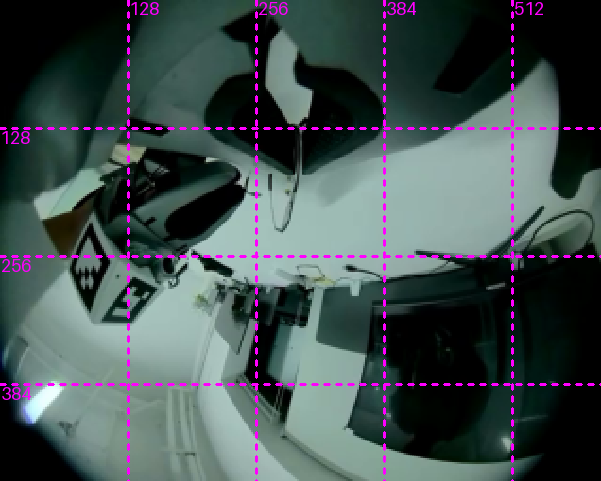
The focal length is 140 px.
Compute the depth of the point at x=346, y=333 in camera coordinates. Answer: 44.9 centimetres
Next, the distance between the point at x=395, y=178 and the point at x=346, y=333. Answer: 50.9 centimetres
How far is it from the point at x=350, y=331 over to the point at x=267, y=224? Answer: 45.9 centimetres
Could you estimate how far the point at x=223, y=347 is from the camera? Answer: 133.1 centimetres
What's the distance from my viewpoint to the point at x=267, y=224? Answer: 35.4 centimetres
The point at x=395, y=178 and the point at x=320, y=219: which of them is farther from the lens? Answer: The point at x=320, y=219
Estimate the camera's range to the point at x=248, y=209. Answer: 31.8 centimetres
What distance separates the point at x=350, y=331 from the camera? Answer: 44.1 centimetres
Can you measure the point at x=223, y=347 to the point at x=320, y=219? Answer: 190.9 centimetres
